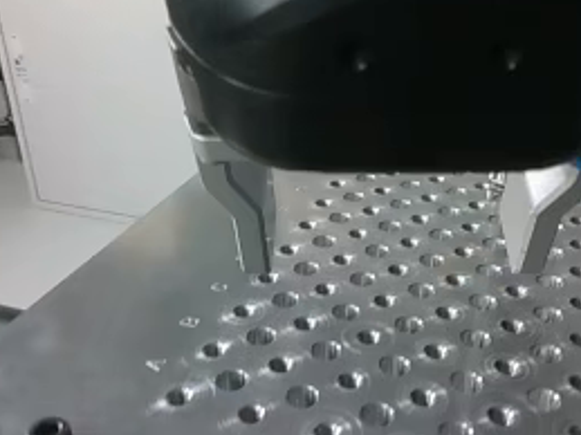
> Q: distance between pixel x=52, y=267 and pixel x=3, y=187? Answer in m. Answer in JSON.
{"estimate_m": 0.45}
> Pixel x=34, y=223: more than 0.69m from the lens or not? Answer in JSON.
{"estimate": true}
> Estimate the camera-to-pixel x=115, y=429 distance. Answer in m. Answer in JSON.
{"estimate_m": 0.17}
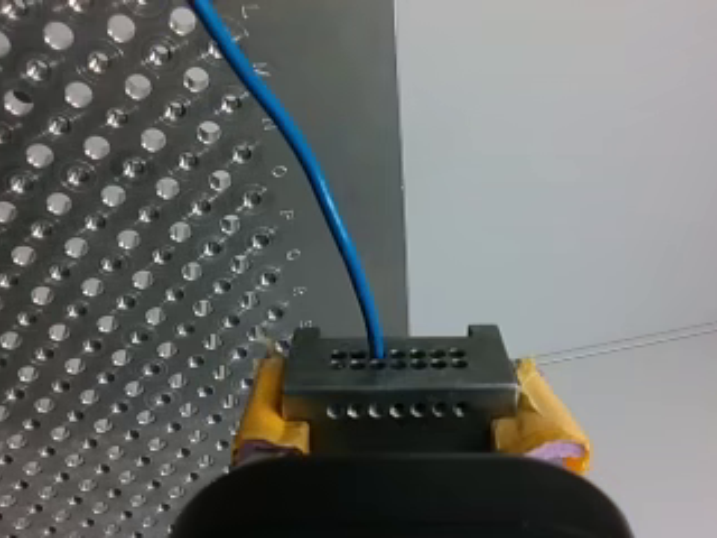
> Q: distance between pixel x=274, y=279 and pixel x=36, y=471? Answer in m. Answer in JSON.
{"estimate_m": 0.16}
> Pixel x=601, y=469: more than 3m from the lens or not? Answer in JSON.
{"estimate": false}
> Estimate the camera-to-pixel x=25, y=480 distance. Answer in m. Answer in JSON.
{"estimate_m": 0.34}
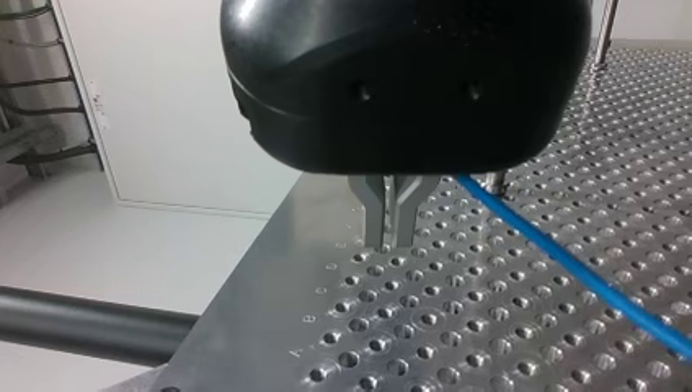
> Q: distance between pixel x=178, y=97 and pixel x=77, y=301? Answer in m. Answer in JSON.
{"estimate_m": 1.25}
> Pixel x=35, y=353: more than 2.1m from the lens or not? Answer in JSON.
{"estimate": false}
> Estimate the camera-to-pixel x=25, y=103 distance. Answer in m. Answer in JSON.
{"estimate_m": 1.74}
